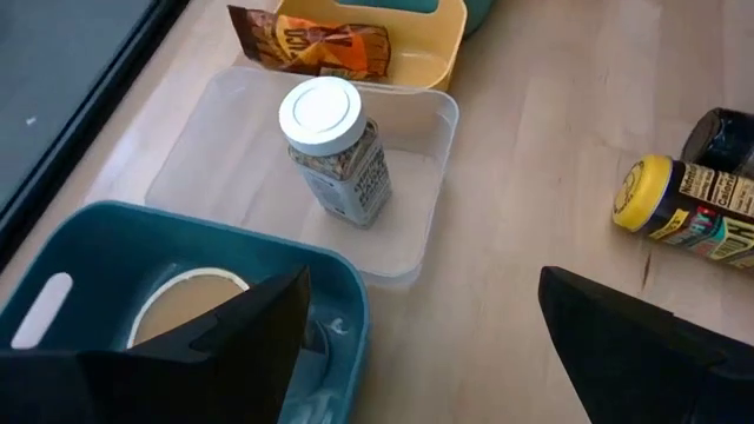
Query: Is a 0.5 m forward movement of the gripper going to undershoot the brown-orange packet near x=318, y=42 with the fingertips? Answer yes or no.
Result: no
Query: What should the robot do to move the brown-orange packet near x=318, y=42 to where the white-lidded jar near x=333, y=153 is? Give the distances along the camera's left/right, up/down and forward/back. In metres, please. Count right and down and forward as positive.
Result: 0.024, 0.103, -0.096
